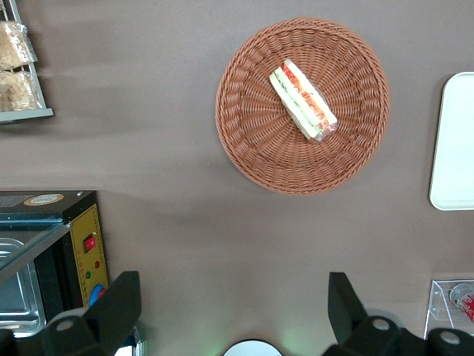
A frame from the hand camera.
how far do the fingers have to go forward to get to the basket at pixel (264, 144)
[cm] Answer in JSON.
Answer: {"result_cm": 44.6}
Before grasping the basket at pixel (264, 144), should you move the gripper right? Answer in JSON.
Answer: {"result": true}
